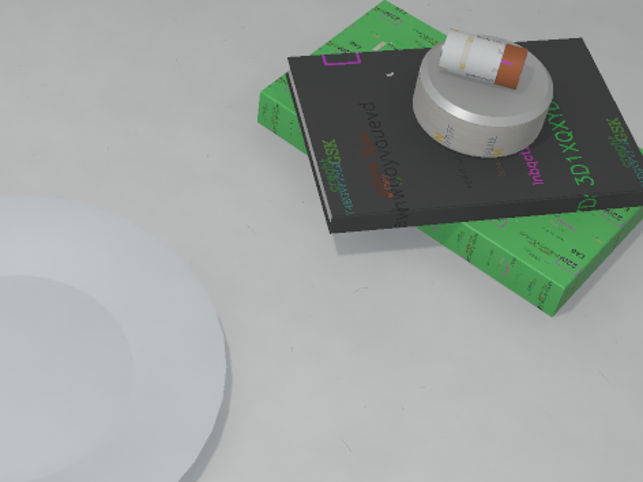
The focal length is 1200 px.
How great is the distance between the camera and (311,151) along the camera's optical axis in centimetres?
77.7

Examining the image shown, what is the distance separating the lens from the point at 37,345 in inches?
27.20

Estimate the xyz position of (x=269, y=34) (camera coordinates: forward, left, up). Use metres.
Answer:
(0.897, 0.039, 0.153)

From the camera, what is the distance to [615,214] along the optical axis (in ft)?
2.54

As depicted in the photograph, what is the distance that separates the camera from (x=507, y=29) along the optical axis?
93.0 centimetres

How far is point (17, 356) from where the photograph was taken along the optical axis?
0.68 meters

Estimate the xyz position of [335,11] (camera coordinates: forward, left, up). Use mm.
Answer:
(922, -11, 175)

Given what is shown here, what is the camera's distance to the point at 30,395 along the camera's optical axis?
2.193 ft

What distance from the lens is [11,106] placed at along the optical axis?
2.688 ft

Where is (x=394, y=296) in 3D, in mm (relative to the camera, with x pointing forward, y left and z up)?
(750, -45, -34)

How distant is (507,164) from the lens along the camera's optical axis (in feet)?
2.53

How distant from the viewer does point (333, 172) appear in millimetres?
750
